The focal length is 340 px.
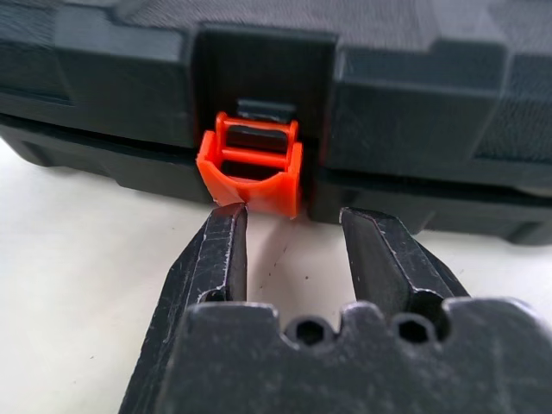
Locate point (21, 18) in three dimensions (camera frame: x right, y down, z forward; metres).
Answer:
(-0.061, -0.045, 0.082)

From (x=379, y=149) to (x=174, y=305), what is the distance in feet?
0.193

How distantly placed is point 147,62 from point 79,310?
7.8cm

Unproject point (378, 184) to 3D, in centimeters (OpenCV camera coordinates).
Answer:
(3.0, -0.6, 9.8)

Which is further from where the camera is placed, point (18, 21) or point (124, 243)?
point (124, 243)

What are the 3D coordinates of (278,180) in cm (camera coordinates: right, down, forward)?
(0.1, -0.6, 8.8)

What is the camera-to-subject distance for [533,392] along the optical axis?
0.149 feet

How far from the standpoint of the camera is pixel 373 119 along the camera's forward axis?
7.7 cm

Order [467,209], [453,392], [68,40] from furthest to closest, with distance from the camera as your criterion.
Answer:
[467,209] > [68,40] > [453,392]

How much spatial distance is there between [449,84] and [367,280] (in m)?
0.048

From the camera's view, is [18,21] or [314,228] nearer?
[18,21]

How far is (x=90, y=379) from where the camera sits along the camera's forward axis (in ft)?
0.304

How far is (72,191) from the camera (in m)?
0.133

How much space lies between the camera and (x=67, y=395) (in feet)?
0.296

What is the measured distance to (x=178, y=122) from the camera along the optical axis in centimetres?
8.9

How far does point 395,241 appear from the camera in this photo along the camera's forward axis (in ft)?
0.247

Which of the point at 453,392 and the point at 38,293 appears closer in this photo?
the point at 453,392

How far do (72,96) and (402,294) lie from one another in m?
0.094

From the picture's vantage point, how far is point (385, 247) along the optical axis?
0.074m

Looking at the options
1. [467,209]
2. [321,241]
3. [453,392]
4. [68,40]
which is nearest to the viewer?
[453,392]

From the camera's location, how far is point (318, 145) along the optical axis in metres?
0.095

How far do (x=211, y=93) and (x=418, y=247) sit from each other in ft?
0.207

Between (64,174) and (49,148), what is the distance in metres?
0.016
